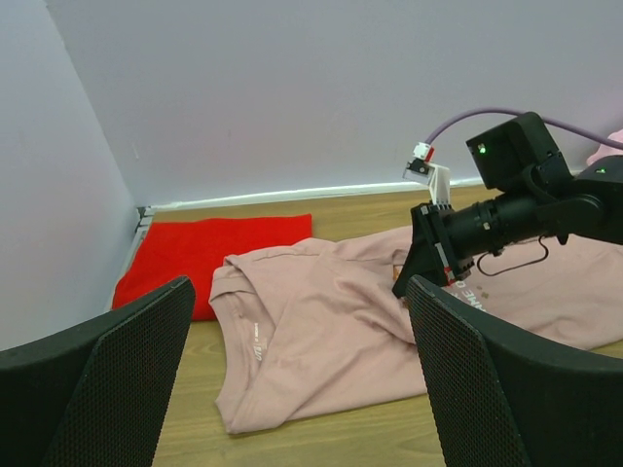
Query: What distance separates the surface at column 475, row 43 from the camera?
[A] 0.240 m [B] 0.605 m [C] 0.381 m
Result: B
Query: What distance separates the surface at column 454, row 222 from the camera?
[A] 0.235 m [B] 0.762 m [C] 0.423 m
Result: C
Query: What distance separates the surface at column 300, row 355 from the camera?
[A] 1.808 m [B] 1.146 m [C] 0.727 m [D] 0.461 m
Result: D
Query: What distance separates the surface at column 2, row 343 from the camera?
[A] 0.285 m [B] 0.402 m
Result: B
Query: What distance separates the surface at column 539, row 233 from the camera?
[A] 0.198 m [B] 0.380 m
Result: B
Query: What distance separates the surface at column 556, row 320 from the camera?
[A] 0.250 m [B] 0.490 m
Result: B
